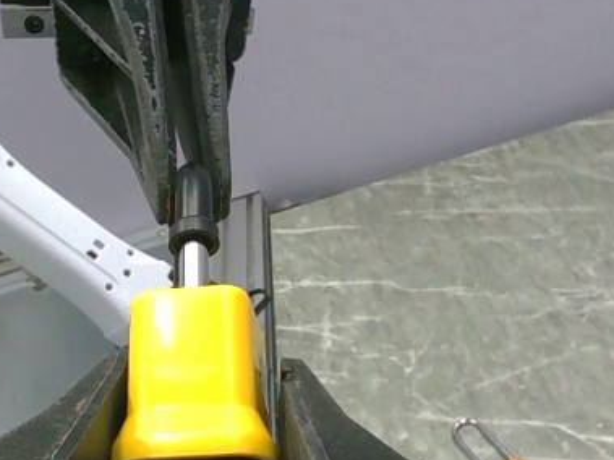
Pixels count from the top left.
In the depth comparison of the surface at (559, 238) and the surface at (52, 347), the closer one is the surface at (559, 238).
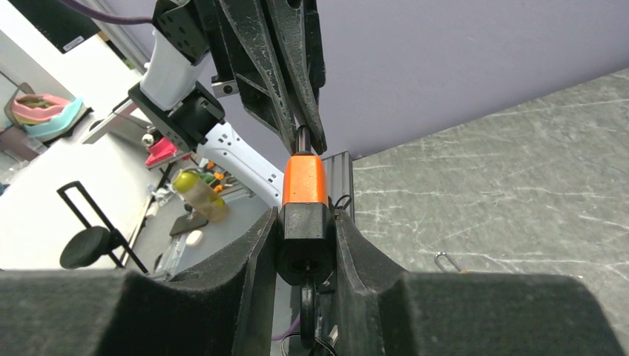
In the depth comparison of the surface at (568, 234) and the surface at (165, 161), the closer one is the surface at (568, 234).
